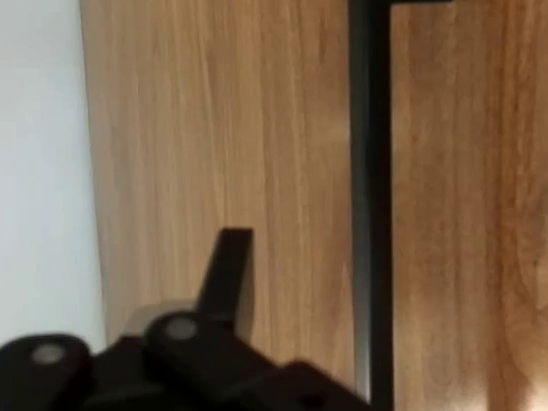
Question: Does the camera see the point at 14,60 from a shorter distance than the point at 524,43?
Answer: no

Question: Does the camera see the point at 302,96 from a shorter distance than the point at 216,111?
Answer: yes

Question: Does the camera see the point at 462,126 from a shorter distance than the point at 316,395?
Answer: no

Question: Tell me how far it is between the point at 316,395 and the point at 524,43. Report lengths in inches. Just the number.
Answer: 5.9

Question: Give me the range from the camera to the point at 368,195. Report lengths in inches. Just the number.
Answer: 9.1

